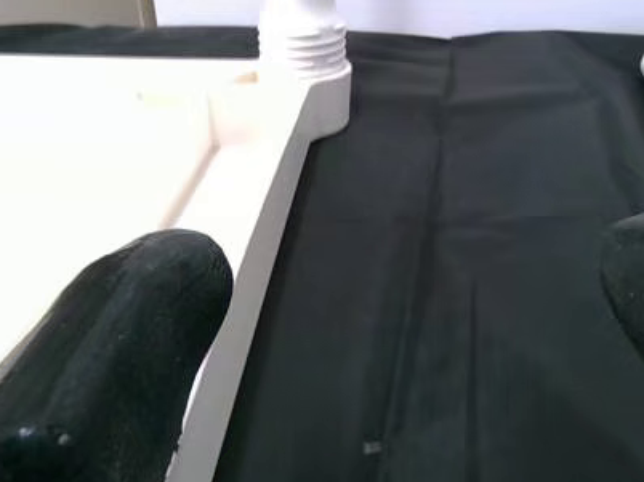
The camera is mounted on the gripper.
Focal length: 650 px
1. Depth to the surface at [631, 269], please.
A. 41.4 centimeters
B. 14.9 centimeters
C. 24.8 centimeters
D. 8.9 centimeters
D
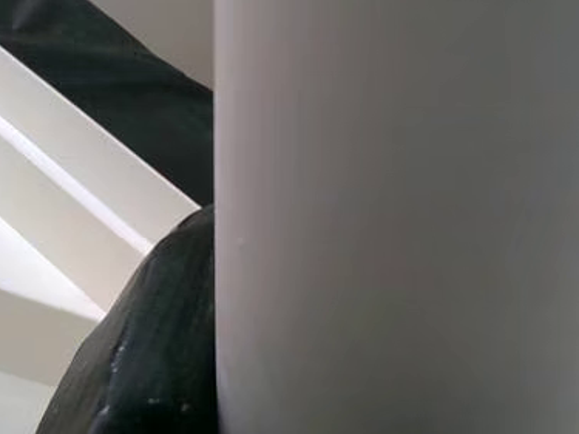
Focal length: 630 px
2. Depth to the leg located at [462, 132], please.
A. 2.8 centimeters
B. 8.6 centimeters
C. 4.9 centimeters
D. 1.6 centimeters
C
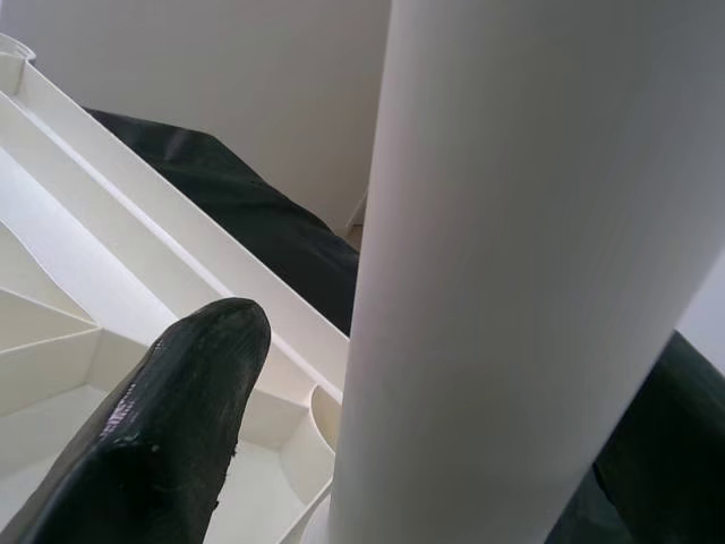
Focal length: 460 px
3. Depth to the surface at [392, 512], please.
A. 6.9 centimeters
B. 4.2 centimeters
A
